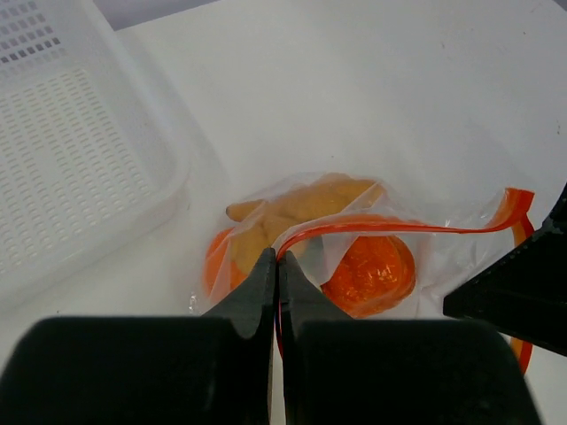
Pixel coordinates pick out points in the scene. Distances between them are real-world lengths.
distance from point column 523, row 87 to point column 10, row 236: 64.8 cm
point column 104, row 121 depth from viewpoint: 41.5 cm
Euclidean distance point column 551, row 198 to point column 480, row 296: 27.1 cm
